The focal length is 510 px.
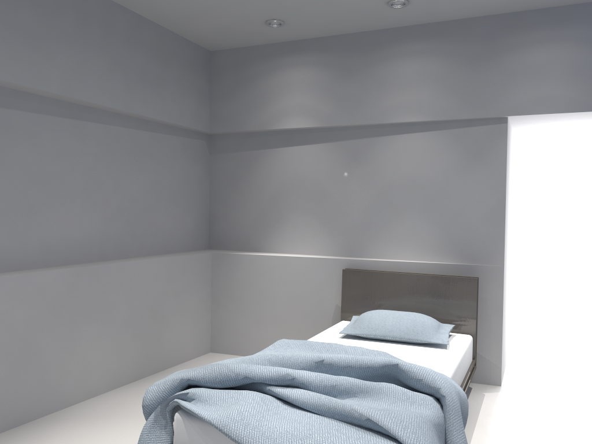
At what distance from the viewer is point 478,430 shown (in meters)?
3.05

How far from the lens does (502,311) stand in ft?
12.5

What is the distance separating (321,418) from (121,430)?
1.49m

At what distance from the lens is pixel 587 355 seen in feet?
15.3

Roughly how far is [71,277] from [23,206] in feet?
1.75

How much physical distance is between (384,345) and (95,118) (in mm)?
2546

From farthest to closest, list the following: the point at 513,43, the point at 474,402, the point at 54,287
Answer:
1. the point at 513,43
2. the point at 474,402
3. the point at 54,287

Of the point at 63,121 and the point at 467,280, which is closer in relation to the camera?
the point at 63,121

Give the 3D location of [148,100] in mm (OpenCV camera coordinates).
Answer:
(-1142, -944, 3979)

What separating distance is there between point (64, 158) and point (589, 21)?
3686 mm

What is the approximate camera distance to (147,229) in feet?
13.6

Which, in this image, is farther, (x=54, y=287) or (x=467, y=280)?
(x=467, y=280)

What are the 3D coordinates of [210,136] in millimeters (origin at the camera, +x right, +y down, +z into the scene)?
(-821, -816, 4904)

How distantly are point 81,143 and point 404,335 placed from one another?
2.55 metres

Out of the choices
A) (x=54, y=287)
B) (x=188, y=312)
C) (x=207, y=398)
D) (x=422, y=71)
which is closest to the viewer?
(x=207, y=398)

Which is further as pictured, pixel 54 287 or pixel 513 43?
pixel 513 43

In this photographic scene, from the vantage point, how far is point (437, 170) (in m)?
4.00

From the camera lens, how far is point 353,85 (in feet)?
13.8

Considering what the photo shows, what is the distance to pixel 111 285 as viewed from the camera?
3.60m

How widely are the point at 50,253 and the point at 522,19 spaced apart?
365 centimetres

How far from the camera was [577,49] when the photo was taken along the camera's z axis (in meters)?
3.56

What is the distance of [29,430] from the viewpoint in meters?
2.96

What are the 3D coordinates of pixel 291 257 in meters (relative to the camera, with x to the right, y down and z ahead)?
(-0.04, 0.30, 4.34)
